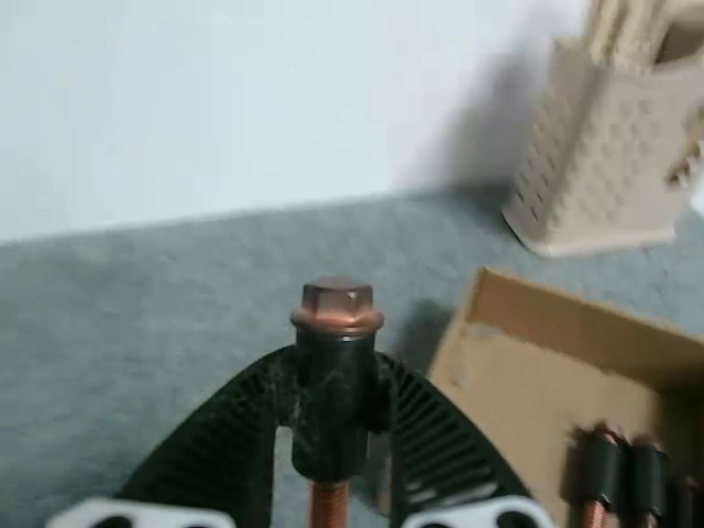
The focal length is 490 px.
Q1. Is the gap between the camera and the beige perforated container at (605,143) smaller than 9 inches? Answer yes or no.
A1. No.

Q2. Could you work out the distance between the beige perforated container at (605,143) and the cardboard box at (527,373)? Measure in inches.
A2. It's about 6.3 inches.

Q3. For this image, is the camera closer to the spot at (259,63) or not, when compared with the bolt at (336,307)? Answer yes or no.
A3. No.

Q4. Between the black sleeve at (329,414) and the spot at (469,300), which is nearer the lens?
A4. Should be the black sleeve at (329,414).

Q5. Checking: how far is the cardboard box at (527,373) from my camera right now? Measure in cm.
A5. 31.8 centimetres or so.

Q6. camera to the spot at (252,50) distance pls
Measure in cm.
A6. Approximately 34.7 centimetres.

